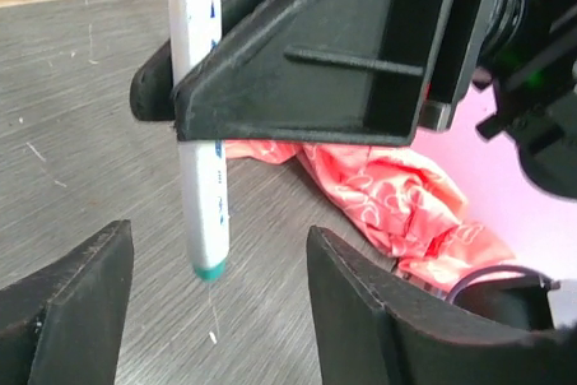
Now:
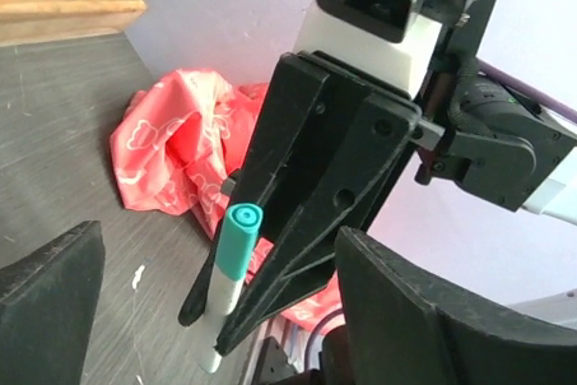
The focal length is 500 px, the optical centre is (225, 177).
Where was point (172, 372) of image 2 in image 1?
[257, 333]
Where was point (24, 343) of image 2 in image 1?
on the gripper
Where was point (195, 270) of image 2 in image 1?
[300, 224]
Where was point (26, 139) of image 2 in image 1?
[90, 86]
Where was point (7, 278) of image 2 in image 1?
on the gripper
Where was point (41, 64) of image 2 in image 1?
[116, 13]
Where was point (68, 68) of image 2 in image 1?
[148, 15]
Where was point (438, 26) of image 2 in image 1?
out of view
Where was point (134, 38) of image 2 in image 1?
out of view
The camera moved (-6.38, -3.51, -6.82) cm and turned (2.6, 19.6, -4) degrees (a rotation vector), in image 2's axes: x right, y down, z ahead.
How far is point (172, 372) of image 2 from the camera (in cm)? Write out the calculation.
Same point in image 1: (257, 333)
Lens distortion: small
With the camera's turn undone = (257, 333) rotated by (-2.6, -19.6, 4) degrees = (69, 361)
Shift in x = 69 - 172 = -103 px
Pixels from centre = 69 - 225 = -156 px
Depth = (focal length × move right - pixels from centre × move ahead) / shift = (500 × (-6.38) - (-156) × (-6.82)) / (-103) = (-3190 - 1063.92) / (-103) = -4253.92 / (-103) = 41.3 cm
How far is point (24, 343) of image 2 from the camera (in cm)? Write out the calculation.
Same point in image 1: it moves with the camera, so can't triangulate
Estimated depth ≈ 8.9 cm
